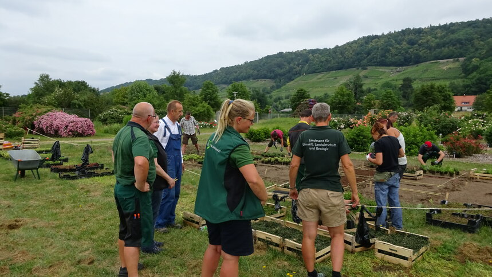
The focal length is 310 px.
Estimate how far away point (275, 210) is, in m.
5.727
